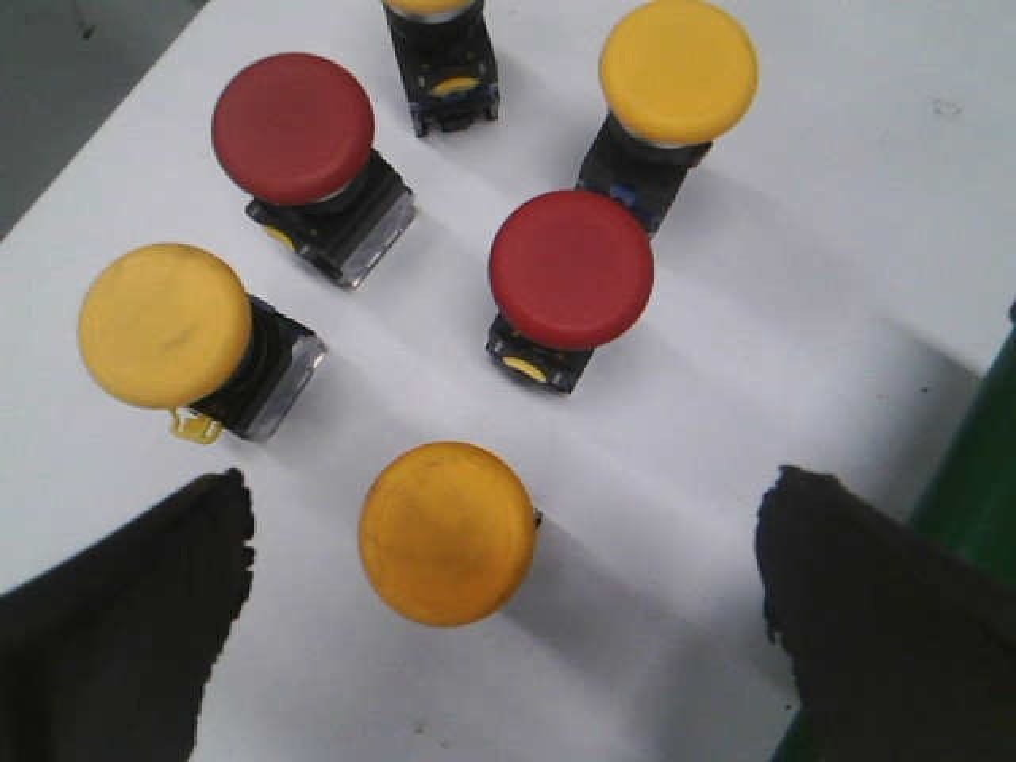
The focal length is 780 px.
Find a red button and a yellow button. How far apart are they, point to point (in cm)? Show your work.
Red button: at (294, 118), depth ≈ 18.5 cm
Yellow button: at (450, 516), depth ≈ 16.7 cm
Offset across the image ≈ 9.8 cm
Depth offset = 18.5 - 16.7 = 1.8 cm
Straight-line distance = √(offset across the image² + depth offset²) = √(9.8² + 1.8²) = 10.0 cm
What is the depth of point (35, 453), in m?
0.244
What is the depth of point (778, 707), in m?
0.230
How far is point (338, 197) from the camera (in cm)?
20.1
